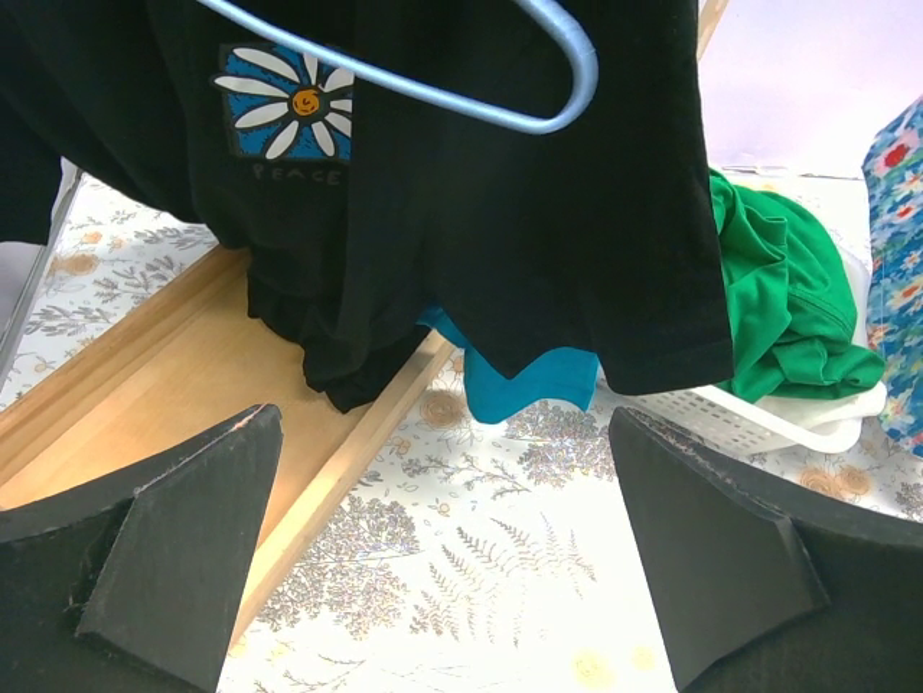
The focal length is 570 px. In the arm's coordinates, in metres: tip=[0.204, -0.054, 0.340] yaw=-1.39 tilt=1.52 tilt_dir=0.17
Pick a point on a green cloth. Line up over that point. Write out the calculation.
Green cloth: pixel (786, 285)
Going straight down, the gripper lands at: (374, 643)
Gap right in the image ≈ 0.279 m
Gap up in the image ≈ 0.220 m
Image right, in the arm's axes = (cos(yaw), sin(yaw)) = (cos(-1.39), sin(-1.39)) = (0.180, -0.984)
Image up, in the arm's axes = (-sin(yaw), cos(yaw)) = (0.984, 0.180)
Move = gap right × image right + gap up × image up = 0.279 × (0.180, -0.984) + 0.220 × (0.984, 0.180) = (0.267, -0.235) m
Target = tip + move = (0.204, -0.054) + (0.267, -0.235) = (0.471, -0.289) m
Distance to move = √(0.267² + (-0.235)²) = 0.356 m
Lined up before moving (within 0.02 m)? 0.356 ≥ 0.02, so no
